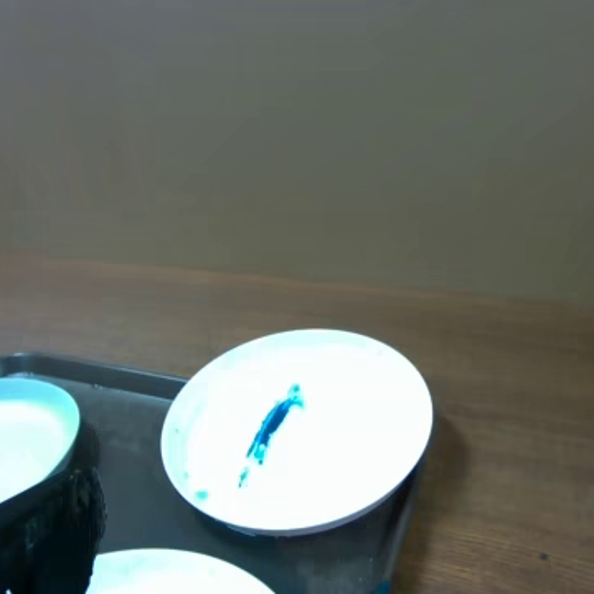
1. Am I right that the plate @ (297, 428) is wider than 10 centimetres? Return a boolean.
True
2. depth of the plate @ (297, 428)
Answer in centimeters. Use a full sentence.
The plate @ (297, 428) has a depth from the camera of 37.7 centimetres.
